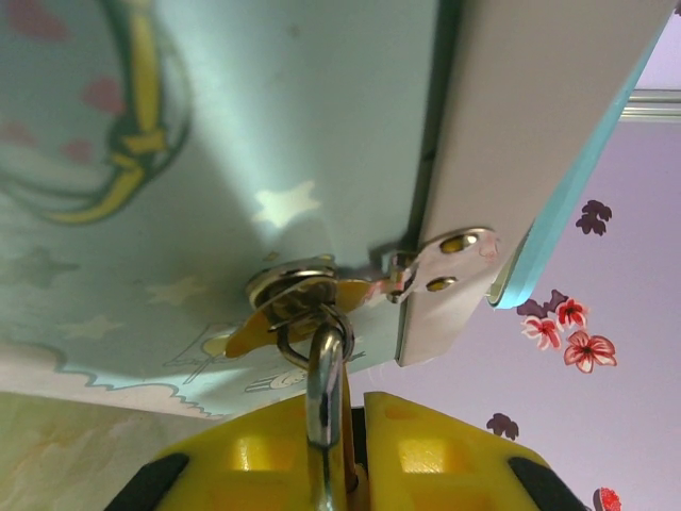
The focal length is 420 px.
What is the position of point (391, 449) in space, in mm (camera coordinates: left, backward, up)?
(-8, -64, -30)

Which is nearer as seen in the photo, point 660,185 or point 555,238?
point 555,238

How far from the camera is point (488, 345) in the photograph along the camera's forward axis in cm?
59.8

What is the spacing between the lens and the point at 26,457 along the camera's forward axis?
121mm

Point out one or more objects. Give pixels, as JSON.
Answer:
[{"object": "thin grey shackle", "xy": [325, 367]}]

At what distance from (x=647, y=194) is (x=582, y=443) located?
0.378m

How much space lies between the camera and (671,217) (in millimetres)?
614

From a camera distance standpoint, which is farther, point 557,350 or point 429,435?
point 557,350

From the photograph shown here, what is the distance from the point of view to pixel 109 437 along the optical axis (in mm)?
156

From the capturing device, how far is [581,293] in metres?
0.603

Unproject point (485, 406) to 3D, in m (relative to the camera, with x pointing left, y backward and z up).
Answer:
(-0.202, -0.578, -0.210)

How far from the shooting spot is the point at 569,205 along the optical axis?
193mm

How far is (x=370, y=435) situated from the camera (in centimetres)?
6.8

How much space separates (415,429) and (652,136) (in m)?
0.774

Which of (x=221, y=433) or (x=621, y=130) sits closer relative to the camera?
(x=221, y=433)

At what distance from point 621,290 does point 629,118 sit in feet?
0.906

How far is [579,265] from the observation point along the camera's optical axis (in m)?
0.612

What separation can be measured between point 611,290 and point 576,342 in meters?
0.094
